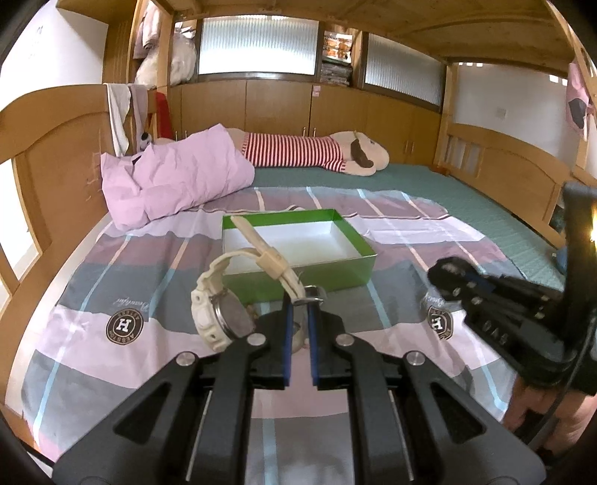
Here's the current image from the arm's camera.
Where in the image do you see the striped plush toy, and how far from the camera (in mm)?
x=317, y=153, 1117 mm
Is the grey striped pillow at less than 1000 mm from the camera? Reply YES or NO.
There isn't a grey striped pillow in this view.
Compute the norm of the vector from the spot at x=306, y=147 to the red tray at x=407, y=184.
I don't see a red tray.
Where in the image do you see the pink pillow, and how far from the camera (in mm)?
x=175, y=175, 622 mm
